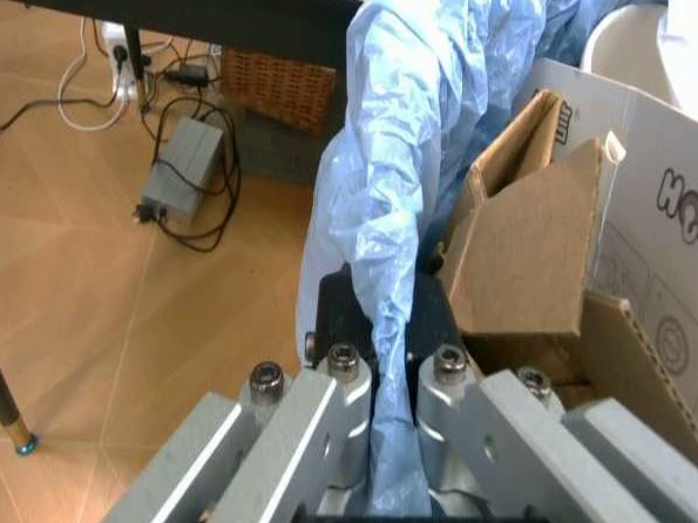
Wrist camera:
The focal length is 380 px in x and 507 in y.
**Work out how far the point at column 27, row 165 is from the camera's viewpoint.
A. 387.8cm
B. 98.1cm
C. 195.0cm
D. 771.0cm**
B.

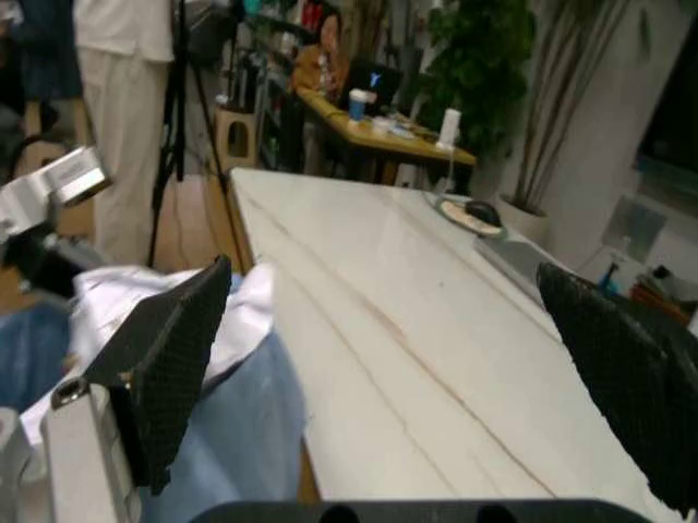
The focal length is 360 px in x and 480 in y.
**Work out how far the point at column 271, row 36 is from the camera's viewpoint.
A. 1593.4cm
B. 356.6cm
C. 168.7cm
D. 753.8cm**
B.

